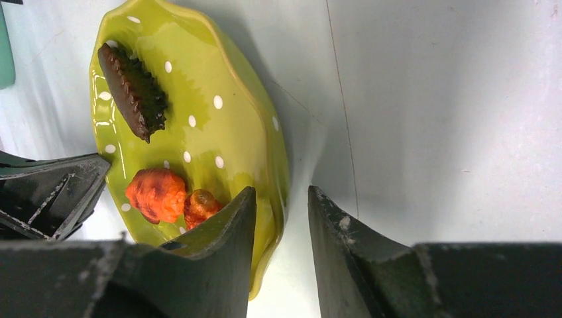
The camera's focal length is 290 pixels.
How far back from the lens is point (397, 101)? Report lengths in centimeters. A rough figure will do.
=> 12
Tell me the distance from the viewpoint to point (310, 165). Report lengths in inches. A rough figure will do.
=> 6
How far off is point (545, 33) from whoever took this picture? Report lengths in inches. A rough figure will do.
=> 3
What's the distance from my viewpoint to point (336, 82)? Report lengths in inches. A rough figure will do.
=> 5
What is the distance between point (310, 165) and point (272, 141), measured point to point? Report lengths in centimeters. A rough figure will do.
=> 3
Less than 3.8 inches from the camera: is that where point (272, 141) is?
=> no
